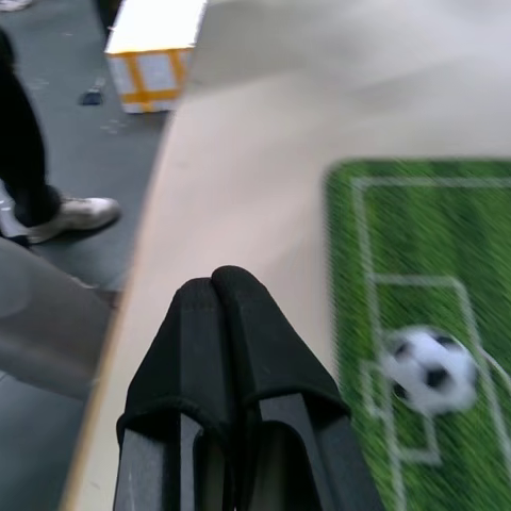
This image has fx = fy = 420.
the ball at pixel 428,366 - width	2.8cm
